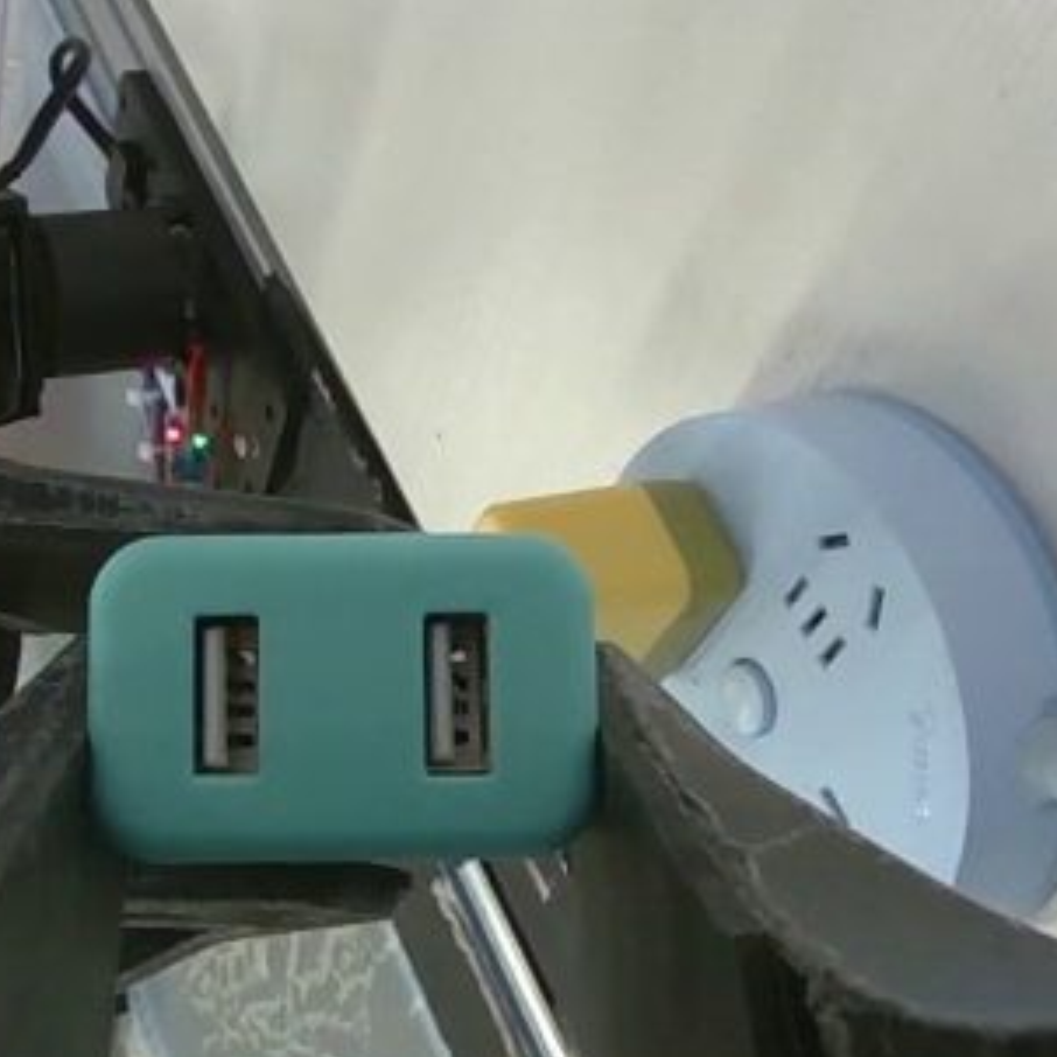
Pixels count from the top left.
Q1. Would turning the camera right swing it toward or away from the teal plug @ (x=344, y=680)?
[A] toward [B] away from
A1. [B]

Q2. Would the teal plug @ (x=344, y=680) need a longer hook than the yellow plug @ (x=645, y=540) to pull it in to the camera?
[A] yes [B] no
A2. [B]

Q3. One person says the yellow plug @ (x=645, y=540) is left of the teal plug @ (x=344, y=680) in the camera view; another says right. Which word did the correct person use: right or left?
[A] left [B] right
A3. [B]

